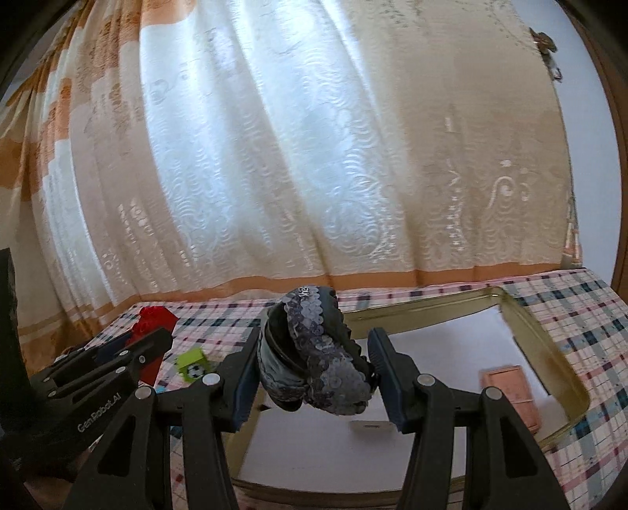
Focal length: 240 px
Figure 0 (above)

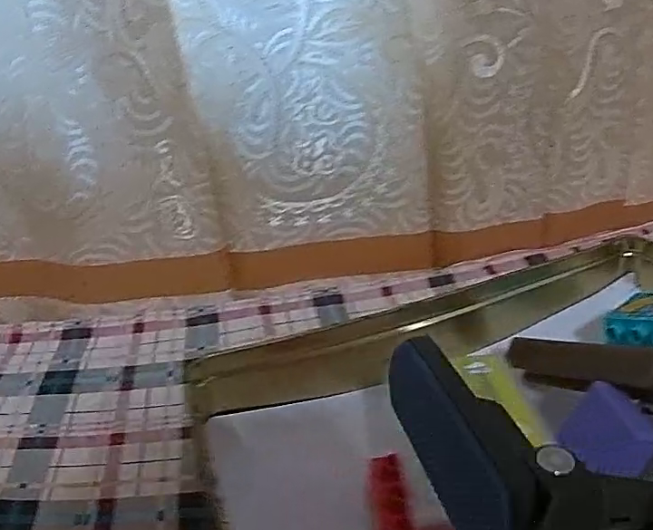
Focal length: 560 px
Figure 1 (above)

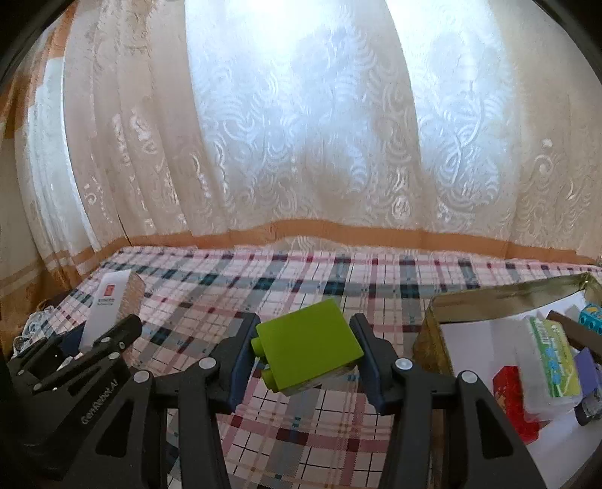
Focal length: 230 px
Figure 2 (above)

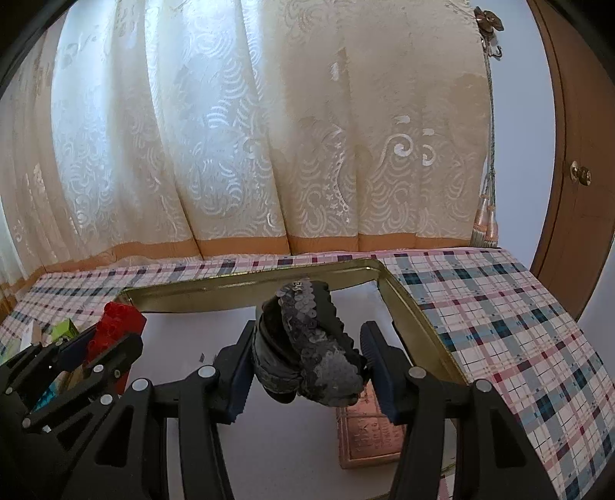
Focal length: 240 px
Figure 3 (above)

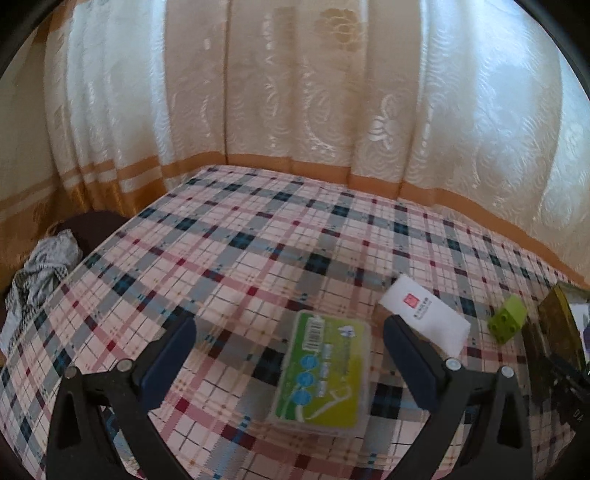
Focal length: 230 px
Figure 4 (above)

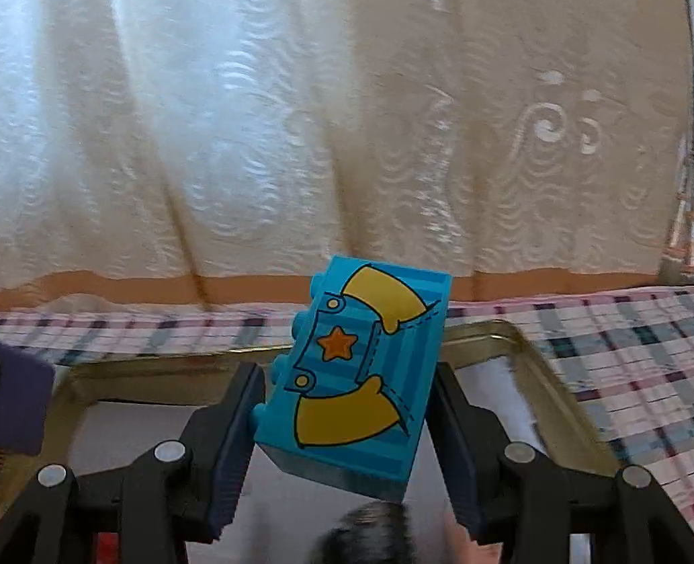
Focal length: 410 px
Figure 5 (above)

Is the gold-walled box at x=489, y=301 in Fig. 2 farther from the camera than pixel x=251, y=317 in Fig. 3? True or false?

False.

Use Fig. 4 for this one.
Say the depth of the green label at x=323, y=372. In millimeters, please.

113 mm.

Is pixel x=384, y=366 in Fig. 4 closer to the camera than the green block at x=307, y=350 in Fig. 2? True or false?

False.

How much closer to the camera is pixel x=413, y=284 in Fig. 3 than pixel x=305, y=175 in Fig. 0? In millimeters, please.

68 mm.

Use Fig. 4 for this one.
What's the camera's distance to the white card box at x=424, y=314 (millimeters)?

140 mm.

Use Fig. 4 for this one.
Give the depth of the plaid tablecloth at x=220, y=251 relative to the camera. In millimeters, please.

222 mm.

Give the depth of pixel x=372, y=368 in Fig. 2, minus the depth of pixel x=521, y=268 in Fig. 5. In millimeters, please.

-259 mm.

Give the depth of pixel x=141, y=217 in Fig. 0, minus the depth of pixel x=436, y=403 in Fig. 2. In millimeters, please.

400 mm.

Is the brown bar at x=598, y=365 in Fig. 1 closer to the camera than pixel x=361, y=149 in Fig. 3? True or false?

True.

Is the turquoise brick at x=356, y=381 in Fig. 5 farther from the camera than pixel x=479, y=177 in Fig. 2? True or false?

False.

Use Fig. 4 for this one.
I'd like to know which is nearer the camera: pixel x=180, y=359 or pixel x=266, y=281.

Pixel x=180, y=359.

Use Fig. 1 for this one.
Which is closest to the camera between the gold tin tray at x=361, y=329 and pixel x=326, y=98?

The gold tin tray at x=361, y=329.

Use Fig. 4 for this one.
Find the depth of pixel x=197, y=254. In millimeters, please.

217 mm.

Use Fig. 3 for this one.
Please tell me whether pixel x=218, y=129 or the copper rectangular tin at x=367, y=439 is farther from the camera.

Pixel x=218, y=129.

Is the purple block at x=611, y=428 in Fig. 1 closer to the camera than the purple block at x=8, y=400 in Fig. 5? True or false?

False.

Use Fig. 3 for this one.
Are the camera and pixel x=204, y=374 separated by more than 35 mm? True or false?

True.

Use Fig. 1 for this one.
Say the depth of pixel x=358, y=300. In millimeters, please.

382 mm.

